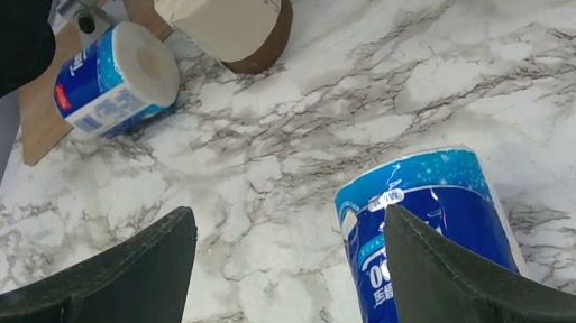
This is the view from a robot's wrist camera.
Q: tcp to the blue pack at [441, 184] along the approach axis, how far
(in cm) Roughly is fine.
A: 7 cm.
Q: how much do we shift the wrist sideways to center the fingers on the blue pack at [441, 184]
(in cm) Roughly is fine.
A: 9 cm right.
